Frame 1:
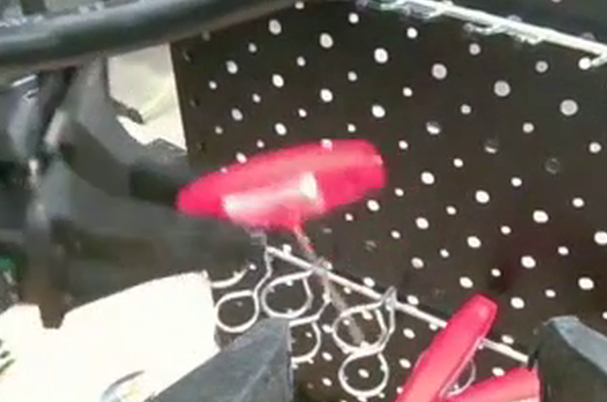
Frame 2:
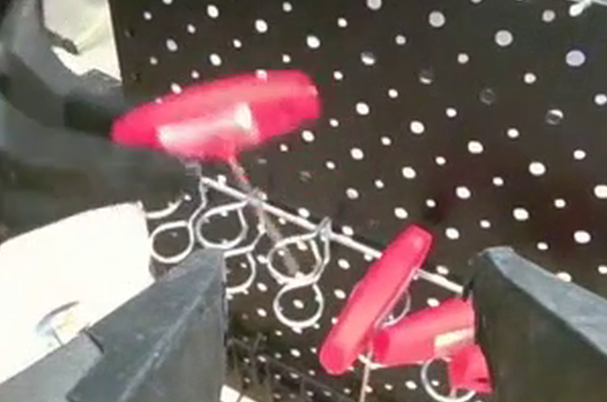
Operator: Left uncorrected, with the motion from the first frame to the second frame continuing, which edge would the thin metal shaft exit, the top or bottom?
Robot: Top.
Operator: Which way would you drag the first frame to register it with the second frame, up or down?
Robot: Up.
